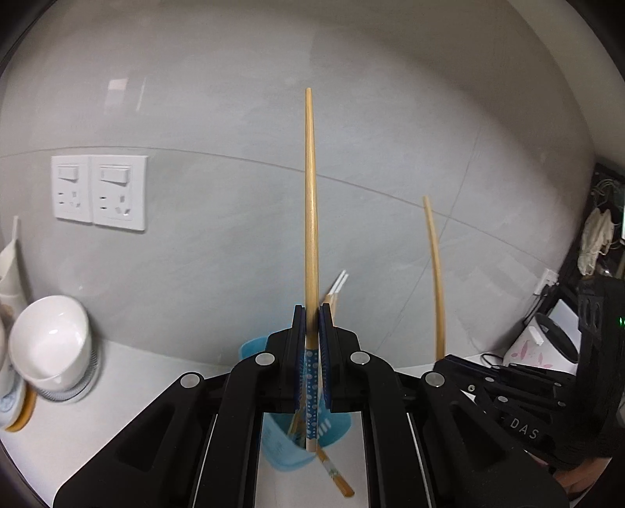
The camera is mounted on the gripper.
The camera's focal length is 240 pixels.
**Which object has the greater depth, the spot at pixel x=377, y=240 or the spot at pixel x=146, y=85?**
the spot at pixel x=377, y=240

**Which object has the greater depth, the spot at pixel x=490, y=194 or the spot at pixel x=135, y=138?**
the spot at pixel x=490, y=194

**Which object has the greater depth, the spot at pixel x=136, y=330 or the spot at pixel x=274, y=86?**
the spot at pixel x=136, y=330

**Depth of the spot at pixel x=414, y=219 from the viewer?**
0.282 meters

